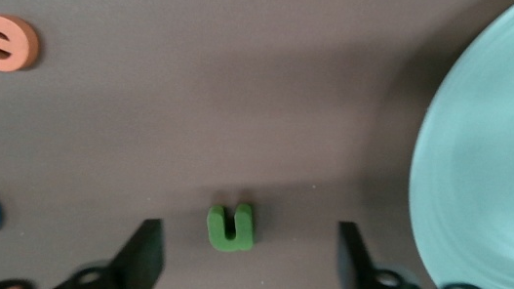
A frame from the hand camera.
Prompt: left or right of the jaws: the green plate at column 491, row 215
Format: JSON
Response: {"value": "right"}

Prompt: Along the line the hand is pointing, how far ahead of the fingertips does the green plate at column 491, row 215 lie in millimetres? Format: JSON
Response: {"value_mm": 32}

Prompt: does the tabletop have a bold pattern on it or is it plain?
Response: it's plain, with just a few tiny light specks and some soft shadows.

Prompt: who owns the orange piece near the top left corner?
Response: i can't tell who owns it from a photo.

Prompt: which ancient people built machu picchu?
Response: the inca built machu picchu in the 15th century.

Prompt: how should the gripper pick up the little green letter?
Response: pinch it gently by its sides

